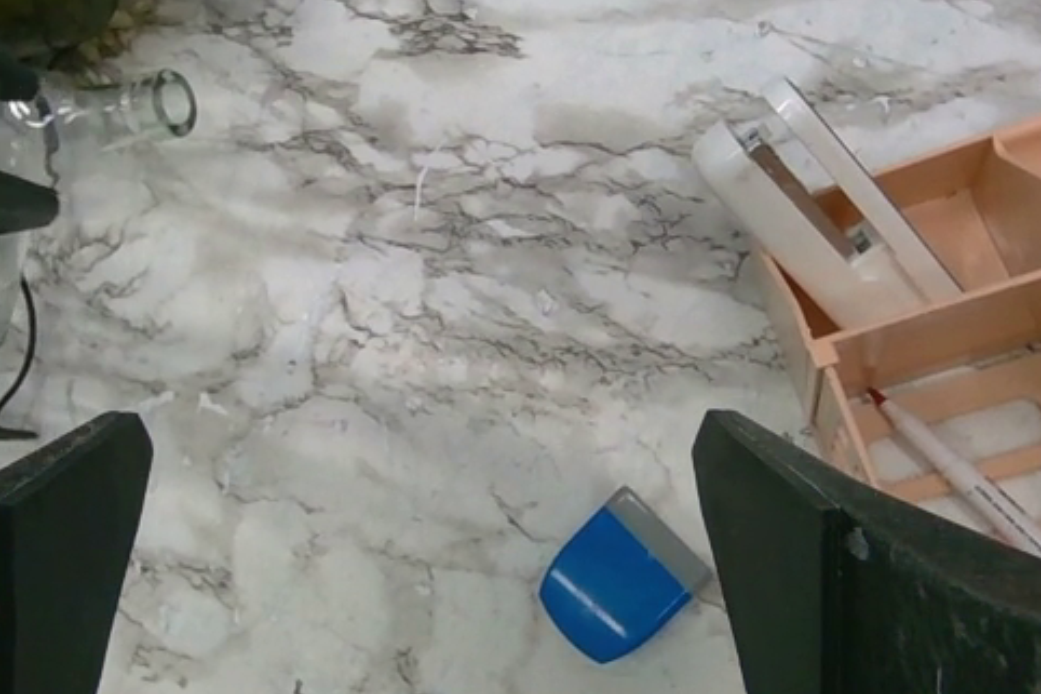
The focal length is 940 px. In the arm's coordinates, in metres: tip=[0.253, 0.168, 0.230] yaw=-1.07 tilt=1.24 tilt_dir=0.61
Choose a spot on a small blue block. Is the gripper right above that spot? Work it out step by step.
Small blue block: pixel (625, 576)
Where the gripper would land: (623, 554)
Offset right in the image ≈ 0.000 m
Offset up in the image ≈ -0.007 m
Image right, in the arm's axes = (cos(yaw), sin(yaw)) = (cos(-1.07), sin(-1.07)) = (0.480, -0.877)
Image up, in the arm's axes = (-sin(yaw), cos(yaw)) = (0.877, 0.480)
Move = offset right × image right + offset up × image up = 0.000 × (0.480, -0.877) + (-0.007) × (0.877, 0.480) = (-0.006, -0.003) m
Target = tip + move = (0.253, 0.168) + (-0.006, -0.003) = (0.247, 0.165) m
Length of the move = √((-0.006)² + (-0.003)²) = 0.007 m
Lined up (within 0.02 m)? 0.007 < 0.02, so yes
